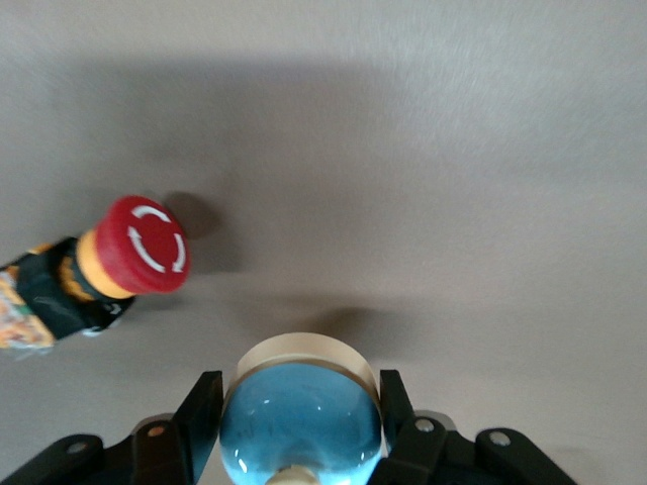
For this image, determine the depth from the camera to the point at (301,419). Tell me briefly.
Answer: Around 12.5 cm.
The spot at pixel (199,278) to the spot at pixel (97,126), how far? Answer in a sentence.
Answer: My estimate is 7.2 cm.
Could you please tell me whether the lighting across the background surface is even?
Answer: No, the lighting is uneven, with soft shadows darkening parts of the surface.
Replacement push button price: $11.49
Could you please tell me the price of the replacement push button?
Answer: $11.49
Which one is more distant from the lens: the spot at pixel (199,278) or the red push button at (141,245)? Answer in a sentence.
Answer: The spot at pixel (199,278) is farther.
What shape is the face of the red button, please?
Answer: Round
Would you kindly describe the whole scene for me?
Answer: A robot gripper with black fingers is at the bottom of the view, around a shiny, translucent blue rounded object with a pale rim. To the left, a red push button with white curved arrows sits on a yellow collar and a dark body. The background is a plain greyish surface with soft shadows.
